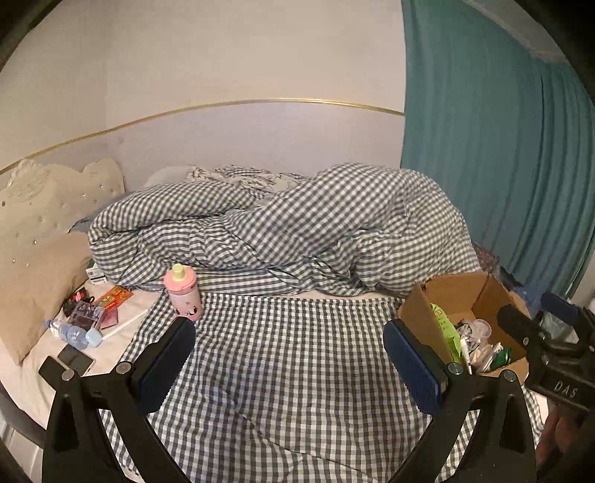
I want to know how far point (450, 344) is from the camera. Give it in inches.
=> Depth: 13.2 inches.
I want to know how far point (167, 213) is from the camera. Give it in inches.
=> Depth: 22.7 inches.
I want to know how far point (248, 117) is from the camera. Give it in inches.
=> Depth: 45.4 inches.
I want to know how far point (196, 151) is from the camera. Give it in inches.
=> Depth: 49.7 inches.
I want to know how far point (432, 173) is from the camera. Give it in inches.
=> Depth: 51.1 inches.
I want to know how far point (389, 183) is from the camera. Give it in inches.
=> Depth: 21.7 inches.
